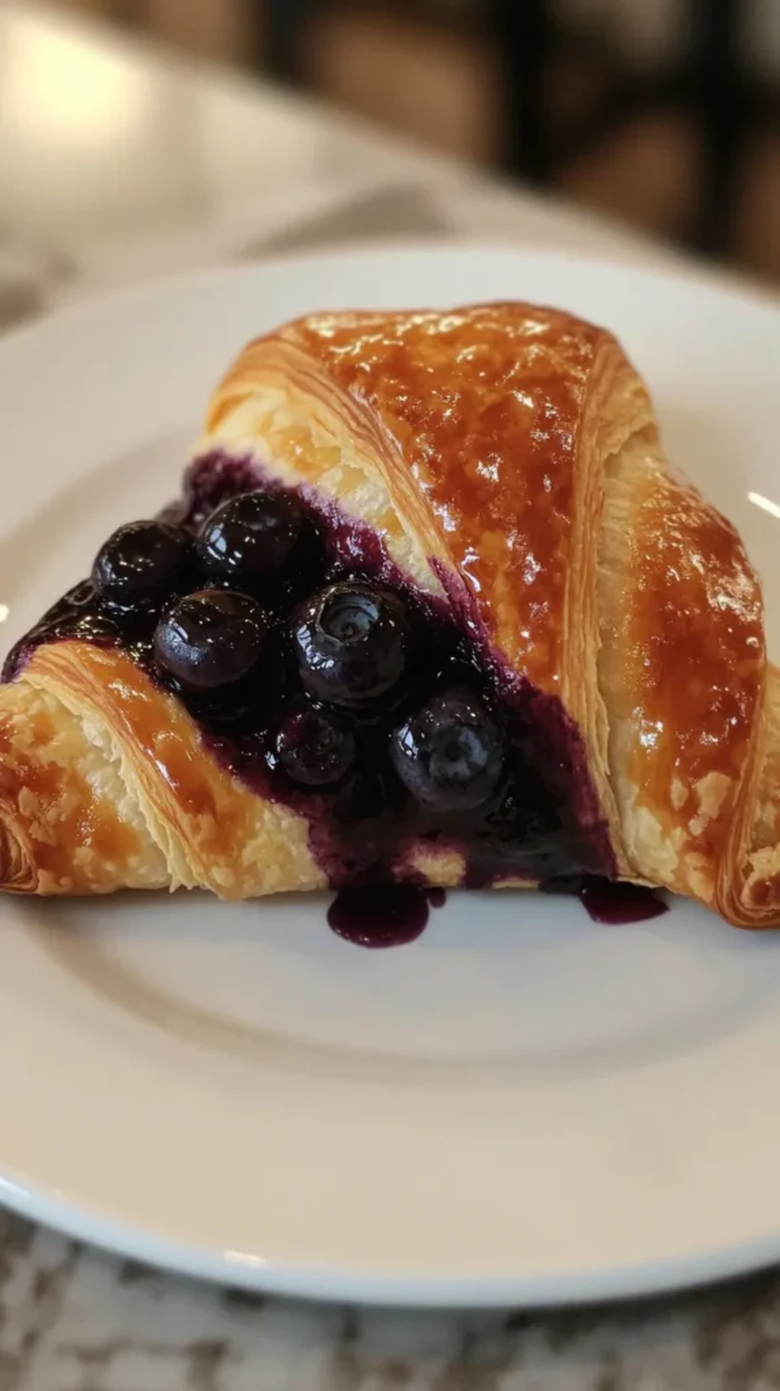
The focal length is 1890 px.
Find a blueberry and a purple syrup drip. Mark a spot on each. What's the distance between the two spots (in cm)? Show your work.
Blueberry: pixel (449, 751), depth ≈ 25.6 cm
Purple syrup drip: pixel (381, 914), depth ≈ 26.9 cm
Difference across the image ≈ 2.5 cm
Depth difference = 26.9 − 25.6 = 1.3 cm
Total distance = √(difference across the image² + depth difference²) = √(2.5² + 1.3²) = 2.8 cm
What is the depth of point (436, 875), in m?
0.27
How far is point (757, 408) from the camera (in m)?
0.34
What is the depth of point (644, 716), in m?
0.26
